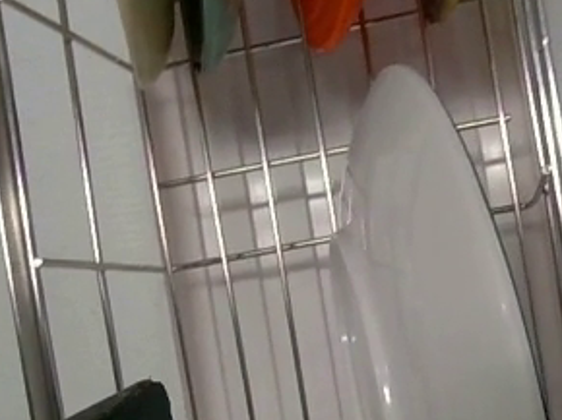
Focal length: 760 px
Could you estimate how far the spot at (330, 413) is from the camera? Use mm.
around 351 millimeters
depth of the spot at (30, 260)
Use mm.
around 255 millimeters
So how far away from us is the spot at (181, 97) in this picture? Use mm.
around 399 millimeters
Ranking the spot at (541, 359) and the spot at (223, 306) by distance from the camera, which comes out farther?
the spot at (223, 306)
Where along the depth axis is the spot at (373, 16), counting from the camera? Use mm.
around 367 millimeters
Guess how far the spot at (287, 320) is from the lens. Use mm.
around 361 millimeters
